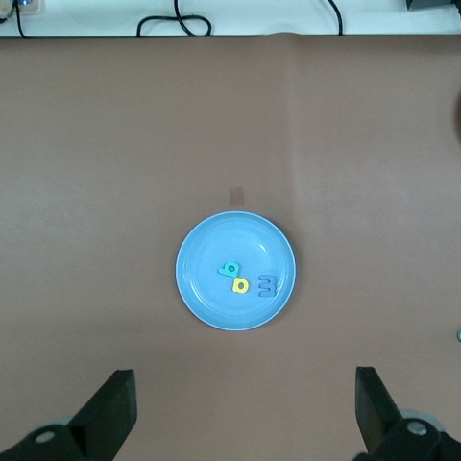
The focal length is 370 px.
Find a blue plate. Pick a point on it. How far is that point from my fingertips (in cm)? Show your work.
Where the fingertips would meet: pixel (247, 375), depth ≈ 16.4 cm
Blue plate: pixel (234, 261), depth ≈ 63.6 cm
Forward = object depth − fingertip depth = 63.6 − 16.4 = 47.2 cm
Right of the fingertips ≈ -5.1 cm
Down from the fingertips ≈ -1.6 cm
Total distance = √(forward² + right² + down²) = √(47.2² + (-5.1)² + (-1.6)²) = 47.5 cm
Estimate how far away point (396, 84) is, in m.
0.66
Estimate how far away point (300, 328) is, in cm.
63.9
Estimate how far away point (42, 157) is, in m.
0.64
